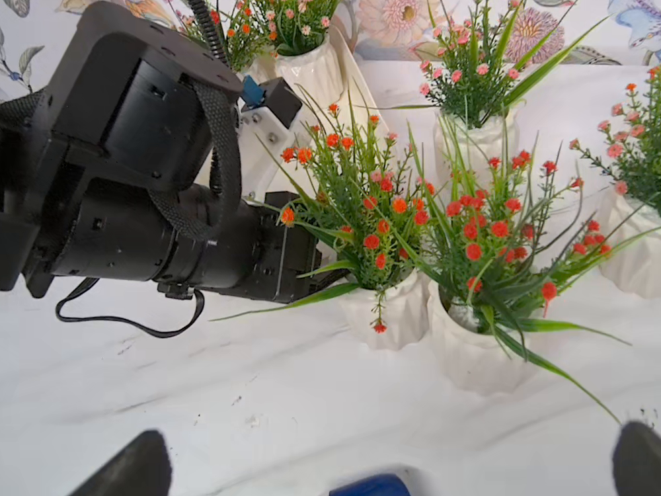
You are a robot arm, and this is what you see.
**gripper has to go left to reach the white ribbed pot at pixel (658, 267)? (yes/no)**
no

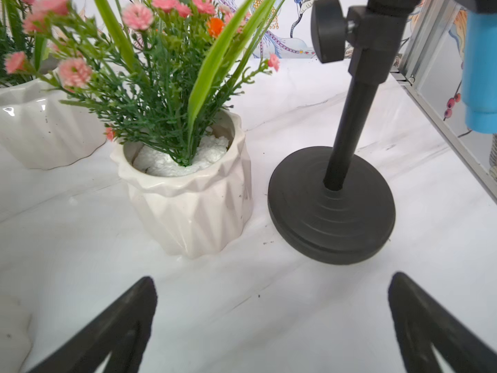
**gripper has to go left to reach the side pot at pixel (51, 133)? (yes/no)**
yes

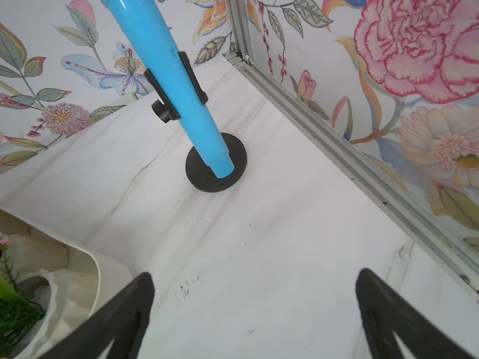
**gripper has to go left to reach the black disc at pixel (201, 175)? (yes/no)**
yes

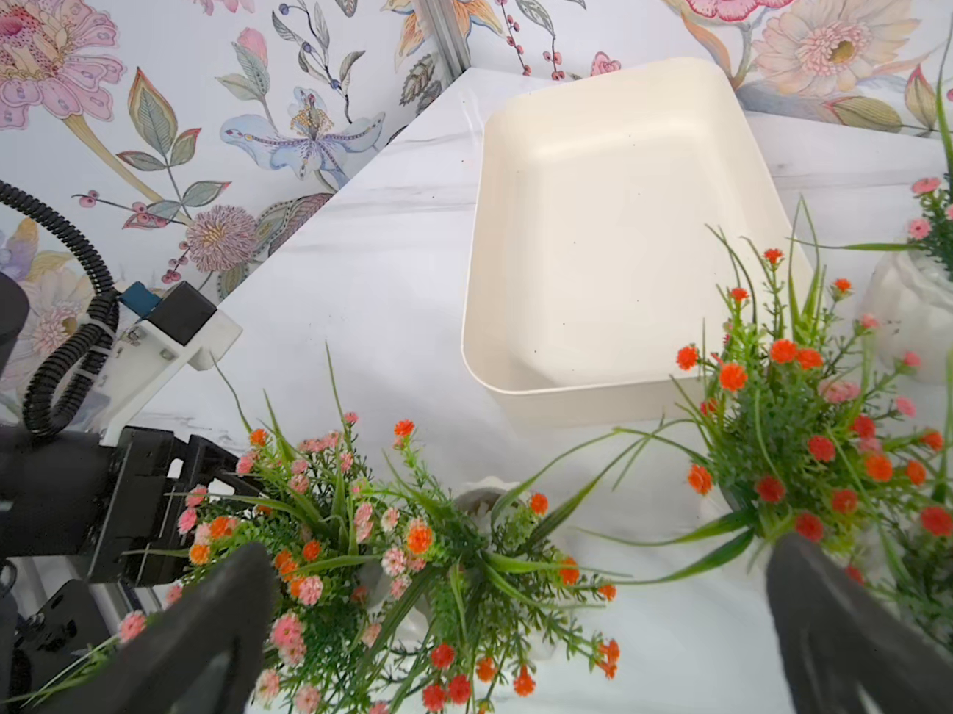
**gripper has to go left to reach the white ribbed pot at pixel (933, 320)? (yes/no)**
no

